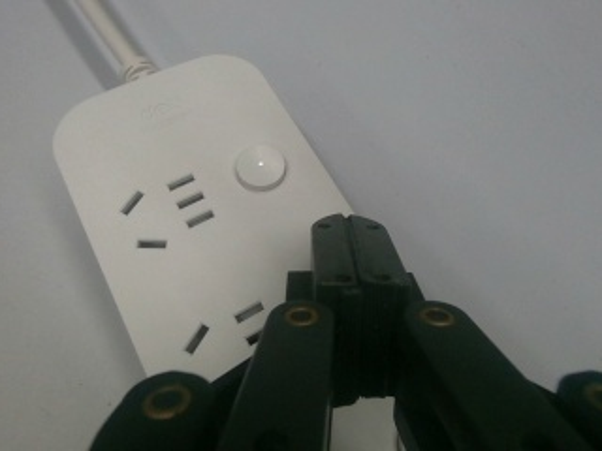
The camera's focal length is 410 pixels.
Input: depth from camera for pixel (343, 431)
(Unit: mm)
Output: 78 mm
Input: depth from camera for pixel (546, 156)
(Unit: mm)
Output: 164 mm
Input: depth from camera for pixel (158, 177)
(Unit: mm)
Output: 115 mm
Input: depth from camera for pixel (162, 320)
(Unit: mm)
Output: 101 mm
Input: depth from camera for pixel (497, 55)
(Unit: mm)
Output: 182 mm
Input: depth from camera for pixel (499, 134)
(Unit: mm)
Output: 167 mm
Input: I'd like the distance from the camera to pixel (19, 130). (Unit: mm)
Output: 153 mm
